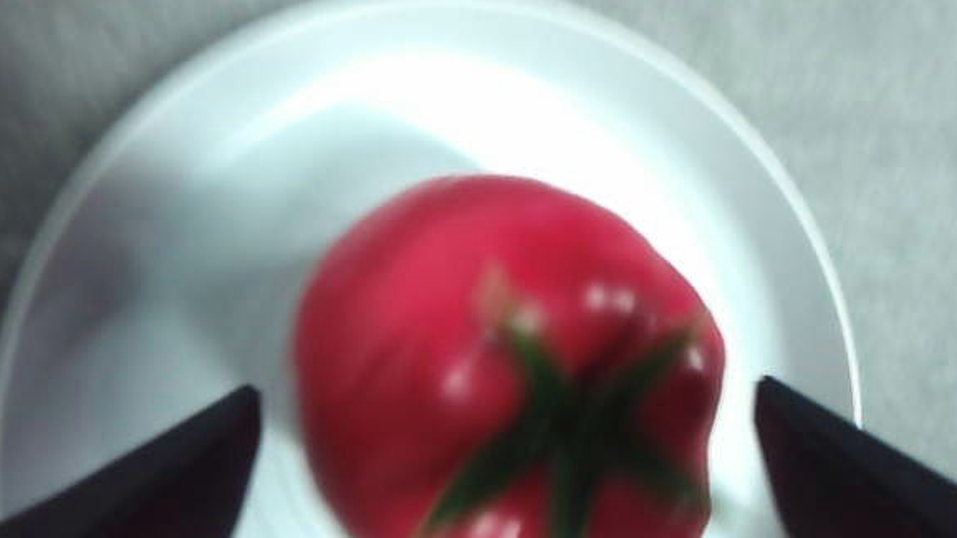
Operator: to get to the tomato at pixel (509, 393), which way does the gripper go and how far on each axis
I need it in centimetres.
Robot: 0.1 centimeters left, 0.9 centimeters up and 1.1 centimeters back in the hand's frame.
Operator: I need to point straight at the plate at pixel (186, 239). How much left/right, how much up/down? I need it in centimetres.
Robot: It needs 7.2 centimeters left and 0.9 centimeters up.
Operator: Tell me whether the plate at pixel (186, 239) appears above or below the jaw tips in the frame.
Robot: In the frame, the plate at pixel (186, 239) is above the jaw tips.
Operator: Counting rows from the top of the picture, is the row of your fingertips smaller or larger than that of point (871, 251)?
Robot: The row number is larger for the fingertips.
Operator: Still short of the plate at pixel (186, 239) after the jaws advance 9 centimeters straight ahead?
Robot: nope
